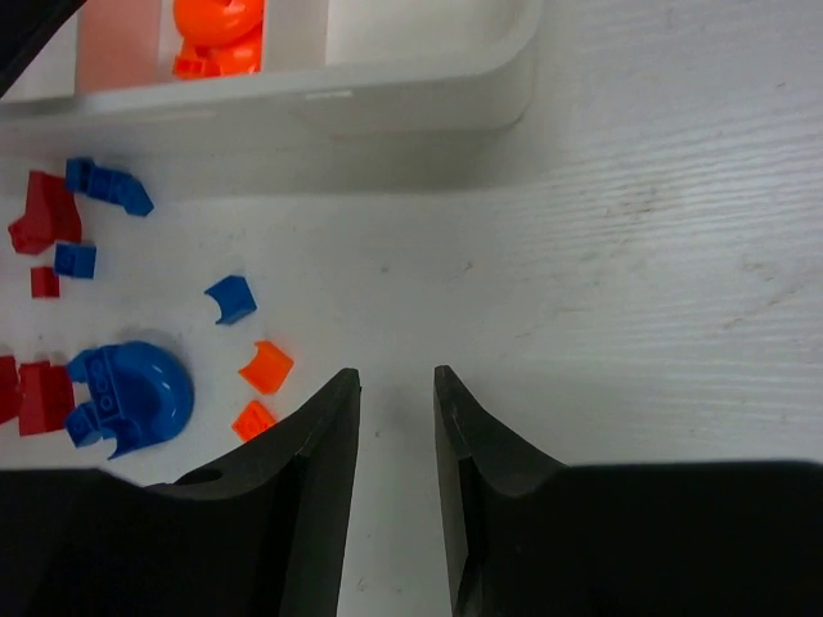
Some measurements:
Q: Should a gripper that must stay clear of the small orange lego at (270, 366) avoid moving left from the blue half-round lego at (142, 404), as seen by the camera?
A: no
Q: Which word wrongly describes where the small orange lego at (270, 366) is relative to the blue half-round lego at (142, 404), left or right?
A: left
